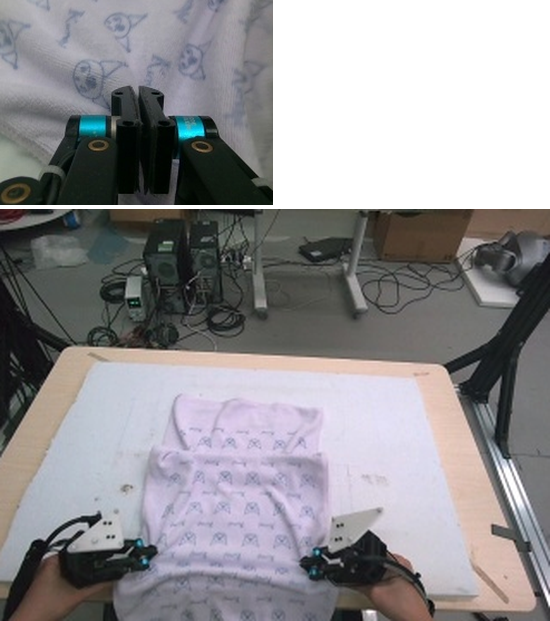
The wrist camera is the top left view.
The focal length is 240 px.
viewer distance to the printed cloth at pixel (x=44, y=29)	11.8cm
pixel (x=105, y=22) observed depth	13.1cm
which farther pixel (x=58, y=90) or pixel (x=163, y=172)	Pixel (x=58, y=90)
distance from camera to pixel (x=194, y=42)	13.6cm
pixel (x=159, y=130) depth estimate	7.7cm
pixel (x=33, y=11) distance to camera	12.2cm
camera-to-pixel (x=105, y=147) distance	7.0cm
